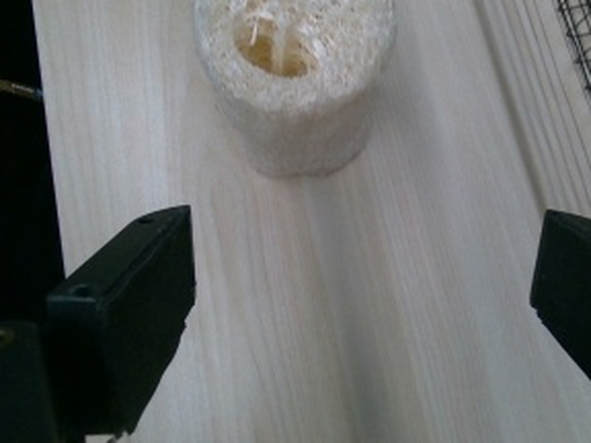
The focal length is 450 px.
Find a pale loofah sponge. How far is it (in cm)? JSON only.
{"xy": [294, 21], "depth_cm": 12.3}
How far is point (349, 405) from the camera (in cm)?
18.0
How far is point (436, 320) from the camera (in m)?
0.186
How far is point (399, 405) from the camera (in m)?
0.180
